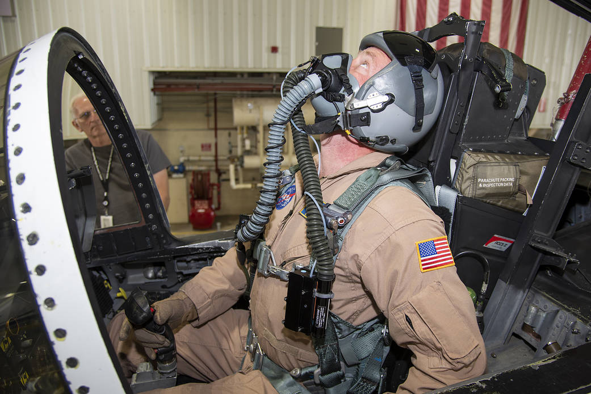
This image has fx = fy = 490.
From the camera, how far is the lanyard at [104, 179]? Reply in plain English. Roughly 210.5 cm.
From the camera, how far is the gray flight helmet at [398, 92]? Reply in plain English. Roughly 108.9 cm.
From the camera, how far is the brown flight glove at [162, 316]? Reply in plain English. Roughly 120.7 cm.
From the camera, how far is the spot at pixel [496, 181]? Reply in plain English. Roughly 118.2 cm.
